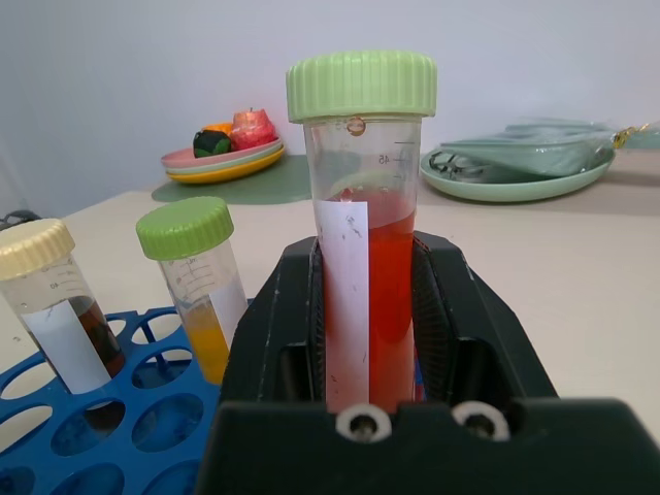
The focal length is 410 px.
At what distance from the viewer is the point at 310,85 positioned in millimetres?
78

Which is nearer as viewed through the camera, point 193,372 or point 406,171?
point 406,171

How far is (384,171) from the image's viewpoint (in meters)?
0.083

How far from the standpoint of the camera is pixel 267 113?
2.234ft

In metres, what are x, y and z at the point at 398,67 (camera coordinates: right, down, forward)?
(0.013, -0.033, 0.074)

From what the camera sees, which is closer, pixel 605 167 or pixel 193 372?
pixel 193 372

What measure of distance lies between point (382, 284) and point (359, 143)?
0.099 feet

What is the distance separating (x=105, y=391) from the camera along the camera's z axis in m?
0.172

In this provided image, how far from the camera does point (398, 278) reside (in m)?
0.090

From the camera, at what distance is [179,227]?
139 millimetres

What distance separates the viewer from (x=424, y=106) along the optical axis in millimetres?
80

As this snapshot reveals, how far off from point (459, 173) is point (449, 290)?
0.390 m

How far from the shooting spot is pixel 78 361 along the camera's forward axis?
168mm

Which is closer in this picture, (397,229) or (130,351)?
(397,229)

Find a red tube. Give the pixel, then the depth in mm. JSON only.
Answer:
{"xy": [373, 261], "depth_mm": 86}

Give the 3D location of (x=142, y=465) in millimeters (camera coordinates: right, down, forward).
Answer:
(-60, 72, 131)

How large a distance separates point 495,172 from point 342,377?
0.362 m

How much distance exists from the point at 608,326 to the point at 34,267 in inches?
10.66
